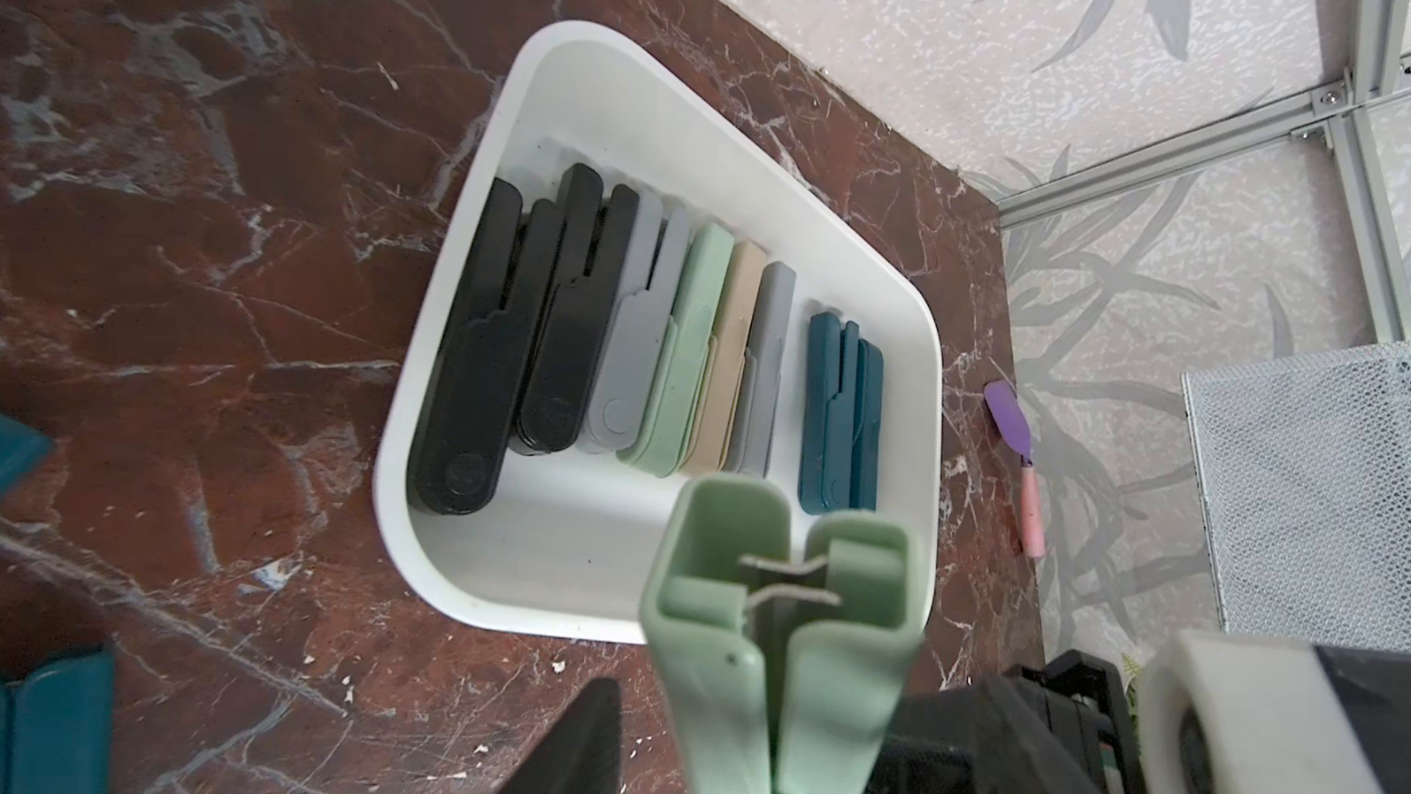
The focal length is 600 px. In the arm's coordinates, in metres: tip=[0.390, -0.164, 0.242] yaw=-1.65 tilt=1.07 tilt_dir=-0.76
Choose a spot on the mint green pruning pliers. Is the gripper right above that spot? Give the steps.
Mint green pruning pliers: pixel (778, 671)
Going straight down, the gripper lands at: (795, 706)
Gap right in the picture ≈ -0.009 m
Gap up in the picture ≈ 0.006 m
Picture right, in the arm's axes = (cos(yaw), sin(yaw)) = (cos(-1.65), sin(-1.65)) = (-0.079, -0.997)
Picture up, in the arm's axes = (-sin(yaw), cos(yaw)) = (0.997, -0.079)
Move = gap right × picture right + gap up × picture up = -0.009 × (-0.079, -0.997) + 0.006 × (0.997, -0.079) = (0.007, 0.008) m
New position = tip + move = (0.390, -0.164) + (0.007, 0.008) = (0.397, -0.156) m
Distance to move = √(0.007² + 0.008²) = 0.011 m
Lined up (within 0.02 m)? 0.011 < 0.02, so yes
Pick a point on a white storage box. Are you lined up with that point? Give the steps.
White storage box: pixel (397, 435)
Going straight down, the gripper lands at: (795, 706)
Gap right in the picture ≈ -0.022 m
Gap up in the picture ≈ 0.057 m
Picture right, in the arm's axes = (cos(yaw), sin(yaw)) = (cos(-1.65), sin(-1.65)) = (-0.079, -0.997)
Picture up, in the arm's axes = (-sin(yaw), cos(yaw)) = (0.997, -0.079)
Move = gap right × picture right + gap up × picture up = -0.022 × (-0.079, -0.997) + 0.057 × (0.997, -0.079) = (0.059, 0.017) m
New position = tip + move = (0.390, -0.164) + (0.059, 0.017) = (0.449, -0.147) m
Distance to move = √(0.059² + 0.017²) = 0.061 m
Lined up (within 0.02 m)? 0.061 ≥ 0.02, so no
